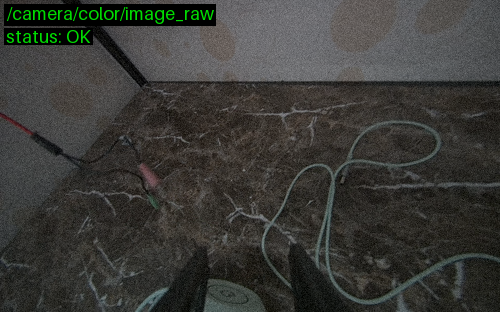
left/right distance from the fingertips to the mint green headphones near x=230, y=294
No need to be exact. Looks like 2 cm to the left.
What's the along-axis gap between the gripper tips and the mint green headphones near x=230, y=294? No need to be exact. Approximately 5 cm.
